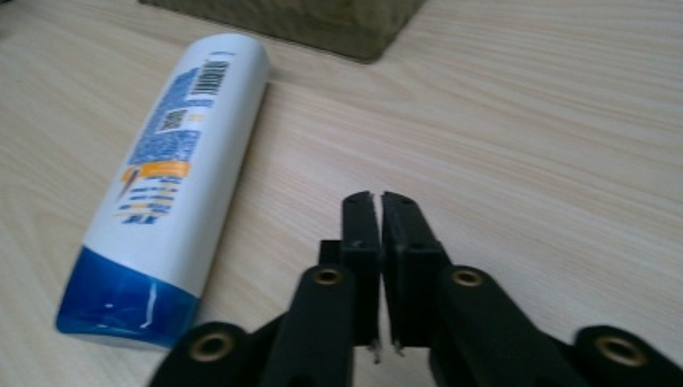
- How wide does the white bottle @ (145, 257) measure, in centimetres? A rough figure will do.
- 5 cm
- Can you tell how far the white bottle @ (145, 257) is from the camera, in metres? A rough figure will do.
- 0.13 m
